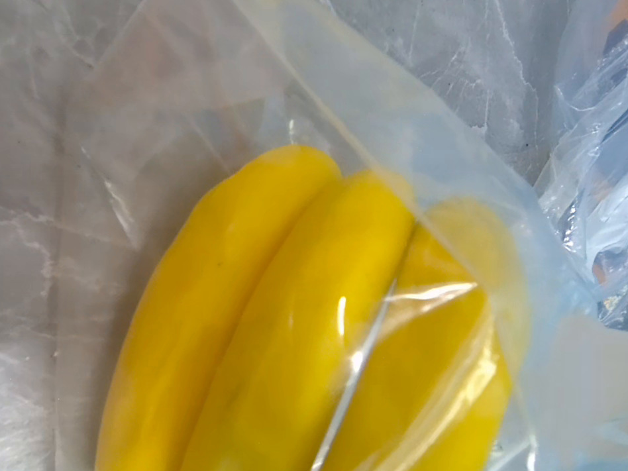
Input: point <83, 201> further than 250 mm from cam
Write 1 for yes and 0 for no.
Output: 0
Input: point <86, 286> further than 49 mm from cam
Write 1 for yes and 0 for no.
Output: 1
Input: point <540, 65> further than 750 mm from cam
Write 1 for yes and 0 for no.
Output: 0
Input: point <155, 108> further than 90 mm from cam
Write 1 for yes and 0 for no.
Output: 1
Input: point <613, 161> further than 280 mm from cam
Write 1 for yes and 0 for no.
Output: 1
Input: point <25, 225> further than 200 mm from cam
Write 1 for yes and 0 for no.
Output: 0
